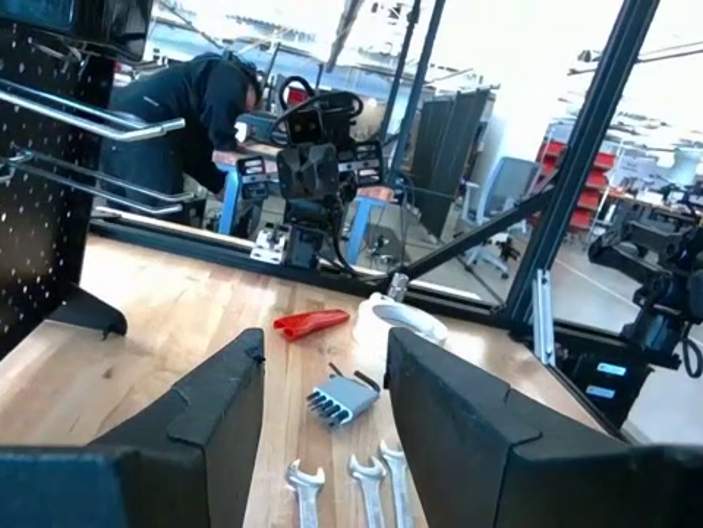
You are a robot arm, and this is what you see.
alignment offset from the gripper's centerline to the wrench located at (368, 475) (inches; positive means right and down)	2.0, 8.6
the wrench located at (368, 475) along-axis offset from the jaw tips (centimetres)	19.0
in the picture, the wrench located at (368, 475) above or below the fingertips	below
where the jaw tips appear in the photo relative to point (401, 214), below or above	below
